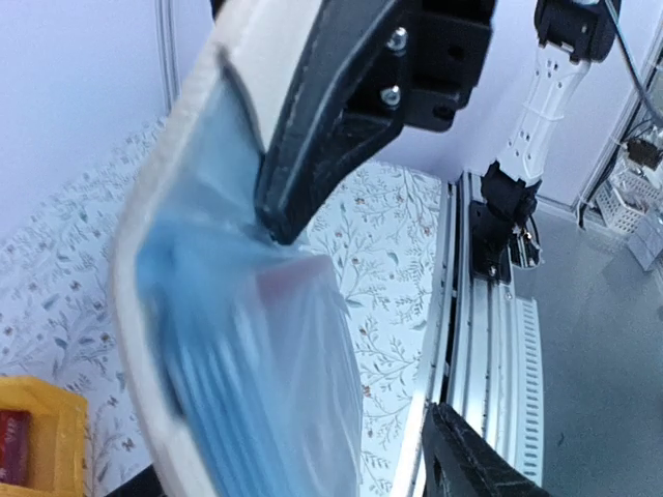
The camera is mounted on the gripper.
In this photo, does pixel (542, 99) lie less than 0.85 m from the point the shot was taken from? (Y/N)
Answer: Y.
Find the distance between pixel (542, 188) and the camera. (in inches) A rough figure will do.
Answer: Around 27 in.
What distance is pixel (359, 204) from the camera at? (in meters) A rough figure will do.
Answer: Around 0.60 m.
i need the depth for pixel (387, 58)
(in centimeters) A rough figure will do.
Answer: Looks like 9 cm.
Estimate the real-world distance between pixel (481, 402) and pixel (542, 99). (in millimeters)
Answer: Straight line: 378 mm.
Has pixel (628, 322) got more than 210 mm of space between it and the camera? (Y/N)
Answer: Y.
